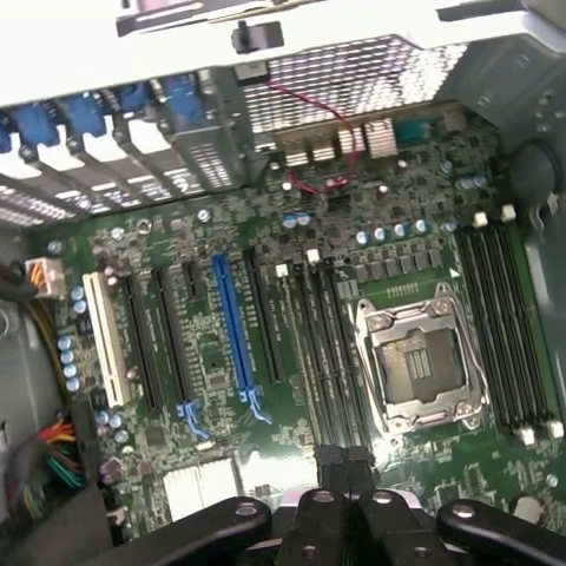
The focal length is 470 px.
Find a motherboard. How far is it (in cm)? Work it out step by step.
Pixel: (269, 321)
Edges: (95, 421), (537, 318)
Size in pixels = sqrt((537 - 95)^2 + (421 - 318)^2) = 454 px
True size: about 30.7 cm
Distance from the camera = focal length * true size / size in pixels = 470 * 30.7 / 454 = 31.8 cm
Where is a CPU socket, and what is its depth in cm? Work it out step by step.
Pixel: (423, 374)
Edges: (409, 305), (434, 425)
Size in pixels = sqrt((434 - 409)^2 + (425 - 305)^2) = 123 px
True size: about 8.3 cm
Distance from the camera = focal length * true size / size in pixels = 470 * 8.3 / 123 = 31.7 cm
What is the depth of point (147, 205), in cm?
31.2
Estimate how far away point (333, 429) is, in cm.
31.2
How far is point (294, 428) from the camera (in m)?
0.313
